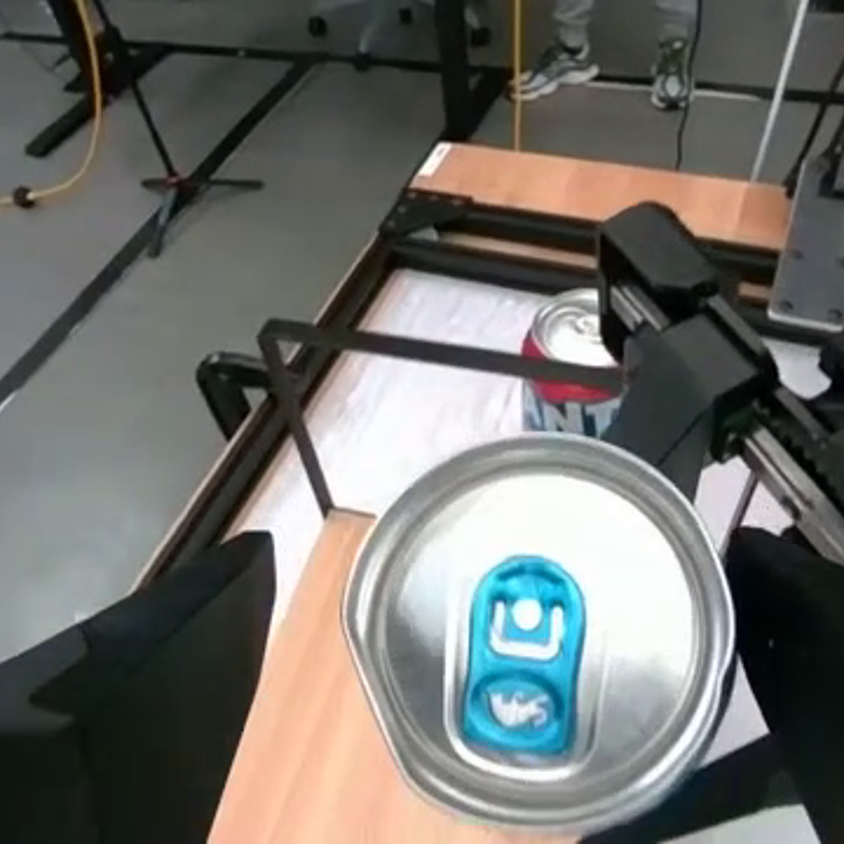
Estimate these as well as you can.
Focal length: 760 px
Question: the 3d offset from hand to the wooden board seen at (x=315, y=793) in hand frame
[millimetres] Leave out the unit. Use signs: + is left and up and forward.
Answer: (55, -202, 154)

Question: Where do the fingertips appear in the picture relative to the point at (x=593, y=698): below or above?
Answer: above

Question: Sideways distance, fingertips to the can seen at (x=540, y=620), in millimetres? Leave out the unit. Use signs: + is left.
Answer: -6

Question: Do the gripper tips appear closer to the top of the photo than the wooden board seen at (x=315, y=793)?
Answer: yes

